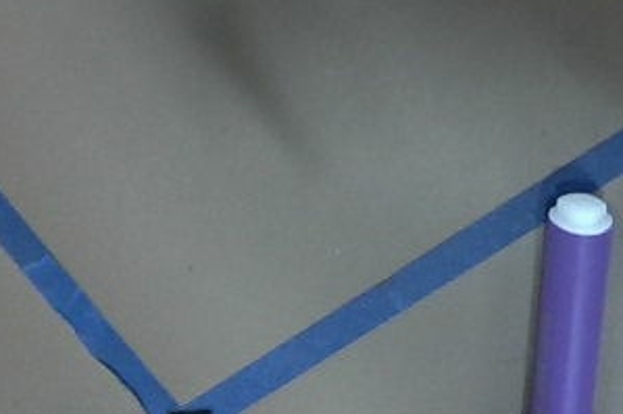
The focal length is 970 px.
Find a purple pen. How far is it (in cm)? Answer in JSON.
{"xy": [580, 227], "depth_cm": 22.7}
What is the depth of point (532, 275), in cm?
24.3
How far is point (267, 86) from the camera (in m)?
0.235
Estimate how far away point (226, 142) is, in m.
0.239
